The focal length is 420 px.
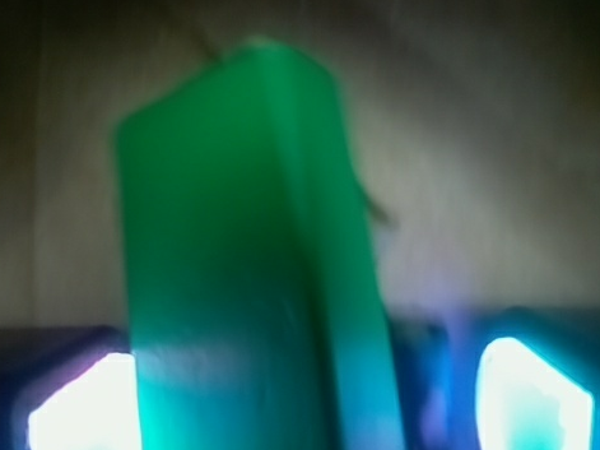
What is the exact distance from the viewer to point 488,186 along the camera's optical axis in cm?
7.2

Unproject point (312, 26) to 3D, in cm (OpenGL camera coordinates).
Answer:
(0.2, 3.5, -7.2)

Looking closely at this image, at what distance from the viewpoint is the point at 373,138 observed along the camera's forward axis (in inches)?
2.89

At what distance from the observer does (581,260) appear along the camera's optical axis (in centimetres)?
7.1

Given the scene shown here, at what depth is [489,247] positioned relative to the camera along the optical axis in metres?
0.073

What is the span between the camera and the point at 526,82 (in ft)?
0.229

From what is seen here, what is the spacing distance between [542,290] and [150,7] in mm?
86

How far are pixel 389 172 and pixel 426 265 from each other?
0.68 inches

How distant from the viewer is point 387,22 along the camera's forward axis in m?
0.071

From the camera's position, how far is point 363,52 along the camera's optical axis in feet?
0.236

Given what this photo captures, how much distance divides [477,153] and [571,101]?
0.059 feet

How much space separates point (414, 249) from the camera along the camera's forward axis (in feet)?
0.241

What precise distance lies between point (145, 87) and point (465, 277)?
0.215 ft

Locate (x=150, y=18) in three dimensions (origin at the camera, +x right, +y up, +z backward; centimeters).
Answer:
(-2.7, 3.7, -7.3)
